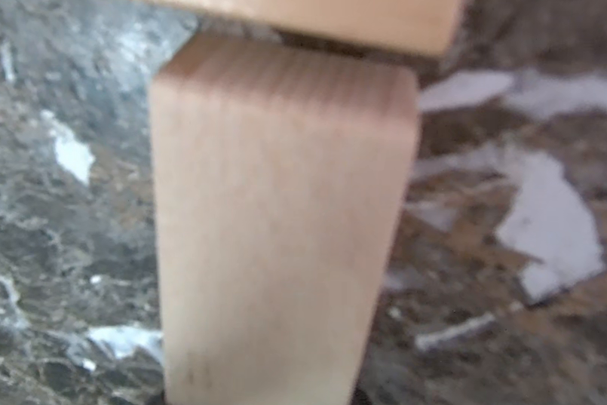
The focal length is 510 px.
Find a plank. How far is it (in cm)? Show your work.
Position in the image: (269, 292)
Opposite edges: (159, 265), (374, 308)
Size in the image = sqrt((374 - 159)^2 + (308 - 265)^2) = 219 px
Physical size: about 2.8 cm
Depth = focal length * physical size / size in the image = 510 * 2.8 / 219 = 6.5 cm
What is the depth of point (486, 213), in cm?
6.9
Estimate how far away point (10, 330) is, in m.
0.116
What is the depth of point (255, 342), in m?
0.071
